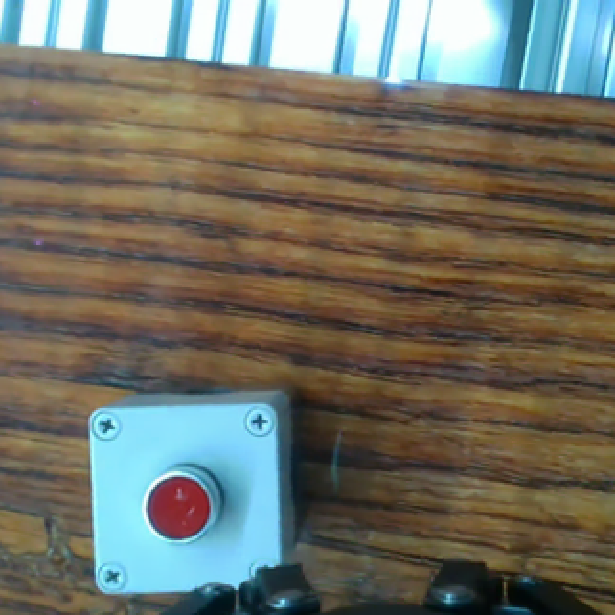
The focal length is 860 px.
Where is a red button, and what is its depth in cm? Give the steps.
Location: (179, 499)
Edges: (146, 508), (211, 508)
Size in the image = 211 - 146 = 65 px
Real size ≈ 2.4 cm
Depth = focal length · real size / size in the image = 860 · 2.4 / 65 = 31.8 cm
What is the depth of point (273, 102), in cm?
40.1
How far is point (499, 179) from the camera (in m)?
0.401
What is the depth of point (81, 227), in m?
0.406
